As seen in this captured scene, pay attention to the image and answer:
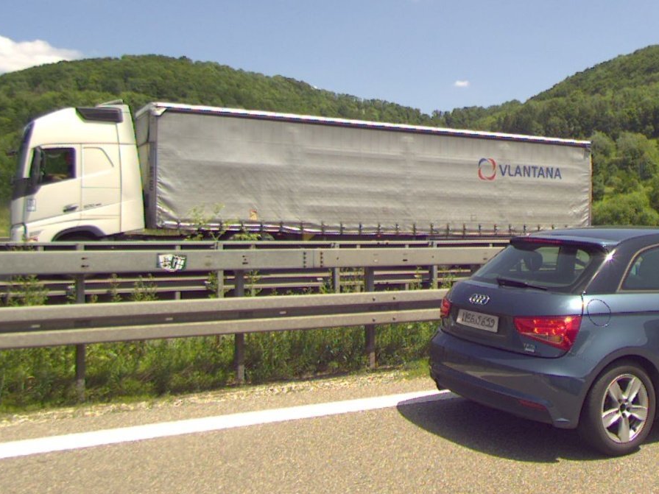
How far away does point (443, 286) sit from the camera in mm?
4608

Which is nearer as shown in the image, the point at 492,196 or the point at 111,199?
the point at 111,199

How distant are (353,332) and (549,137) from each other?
16606mm

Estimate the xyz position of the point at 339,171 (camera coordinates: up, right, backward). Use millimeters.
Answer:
(1955, 298, -19493)

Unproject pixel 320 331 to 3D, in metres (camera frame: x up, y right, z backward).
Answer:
(-0.81, -0.07, -7.35)

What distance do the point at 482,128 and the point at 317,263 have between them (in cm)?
1490

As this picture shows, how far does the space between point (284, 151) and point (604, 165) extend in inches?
438

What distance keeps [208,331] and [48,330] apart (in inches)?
61.7

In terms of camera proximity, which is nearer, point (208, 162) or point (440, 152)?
point (208, 162)

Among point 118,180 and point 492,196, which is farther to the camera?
point 492,196

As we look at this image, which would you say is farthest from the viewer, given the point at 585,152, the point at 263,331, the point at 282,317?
the point at 585,152

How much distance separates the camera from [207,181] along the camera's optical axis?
1898 centimetres

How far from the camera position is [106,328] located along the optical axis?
20.3ft

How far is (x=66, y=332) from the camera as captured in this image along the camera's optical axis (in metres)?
6.10

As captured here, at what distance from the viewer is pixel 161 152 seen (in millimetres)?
17839

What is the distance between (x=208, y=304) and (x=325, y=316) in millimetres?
1130

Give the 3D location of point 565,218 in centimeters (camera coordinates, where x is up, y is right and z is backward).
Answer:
(87, 755, -2249)

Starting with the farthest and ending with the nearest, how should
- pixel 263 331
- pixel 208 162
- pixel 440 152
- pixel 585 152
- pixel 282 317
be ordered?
pixel 585 152
pixel 440 152
pixel 208 162
pixel 263 331
pixel 282 317

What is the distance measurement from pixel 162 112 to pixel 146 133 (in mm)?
624

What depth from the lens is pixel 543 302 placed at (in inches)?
169

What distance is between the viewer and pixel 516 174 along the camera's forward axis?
71.5ft

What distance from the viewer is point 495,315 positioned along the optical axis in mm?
4172

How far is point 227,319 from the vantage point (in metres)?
6.54
